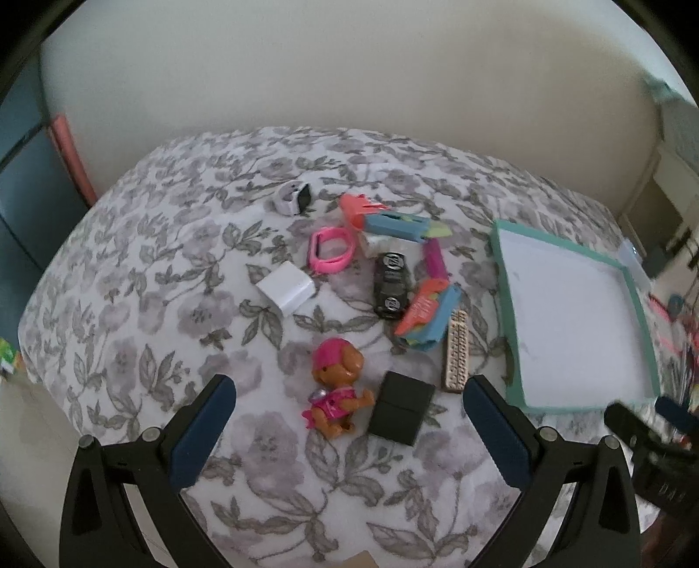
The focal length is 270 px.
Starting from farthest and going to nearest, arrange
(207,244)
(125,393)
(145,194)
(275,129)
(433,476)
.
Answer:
1. (275,129)
2. (145,194)
3. (207,244)
4. (125,393)
5. (433,476)

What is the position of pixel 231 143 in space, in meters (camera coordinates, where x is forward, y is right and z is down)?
(0.488, -0.264, -0.352)

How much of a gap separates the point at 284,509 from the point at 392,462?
9.6 centimetres

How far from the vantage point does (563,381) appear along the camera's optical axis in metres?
0.21

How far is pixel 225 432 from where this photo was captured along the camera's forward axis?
194mm

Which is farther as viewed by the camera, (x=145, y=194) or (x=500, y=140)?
(x=500, y=140)

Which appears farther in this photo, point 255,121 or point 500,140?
point 255,121

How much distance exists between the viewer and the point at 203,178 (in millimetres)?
409

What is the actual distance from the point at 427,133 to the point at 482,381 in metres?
0.57

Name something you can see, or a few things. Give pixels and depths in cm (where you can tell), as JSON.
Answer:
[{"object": "pink watch band", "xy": [330, 247]}, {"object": "black box", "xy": [400, 407], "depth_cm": 18.5}, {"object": "white charger block", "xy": [286, 289], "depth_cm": 24.4}, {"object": "white smartwatch", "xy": [295, 199], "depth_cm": 31.9}, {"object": "gold patterned case", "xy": [457, 352], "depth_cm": 22.1}, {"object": "black toy car", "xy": [391, 284], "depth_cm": 25.0}]

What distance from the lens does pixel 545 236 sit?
0.29 metres

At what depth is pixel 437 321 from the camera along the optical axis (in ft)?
0.72

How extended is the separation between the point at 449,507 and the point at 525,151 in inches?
25.79

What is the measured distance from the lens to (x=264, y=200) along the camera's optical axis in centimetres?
36.0

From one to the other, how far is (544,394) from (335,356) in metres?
0.21

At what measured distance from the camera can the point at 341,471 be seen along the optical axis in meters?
0.18

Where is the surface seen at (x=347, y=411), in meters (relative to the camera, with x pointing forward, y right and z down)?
(0.189, -0.001, 0.083)

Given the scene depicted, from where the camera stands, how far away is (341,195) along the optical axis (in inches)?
14.11
